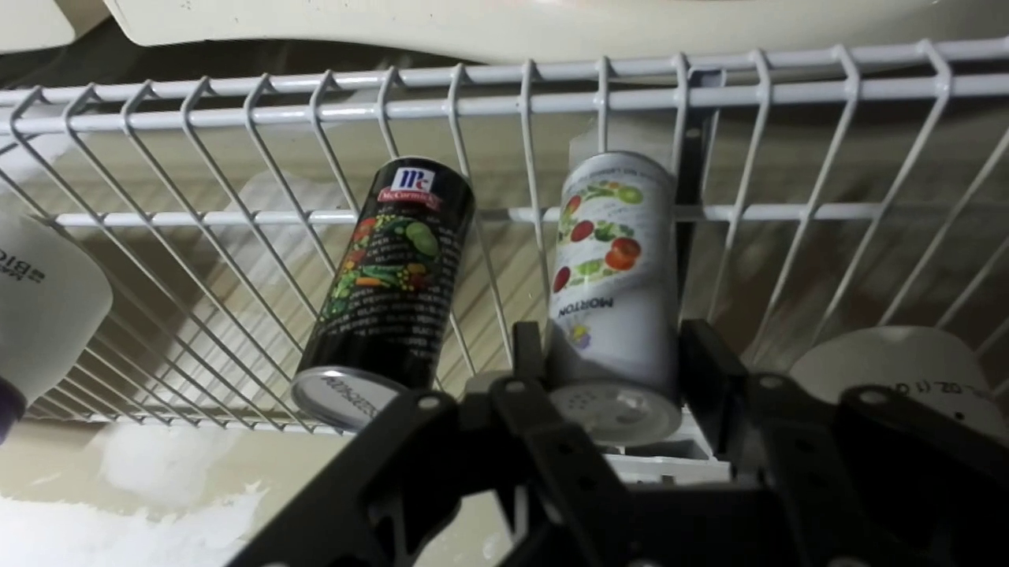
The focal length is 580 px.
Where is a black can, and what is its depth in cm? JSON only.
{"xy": [373, 349], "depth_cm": 16.5}
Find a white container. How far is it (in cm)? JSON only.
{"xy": [611, 353], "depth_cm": 15.3}
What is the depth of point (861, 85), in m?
0.17
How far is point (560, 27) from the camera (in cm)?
34.0
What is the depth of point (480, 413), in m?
0.12
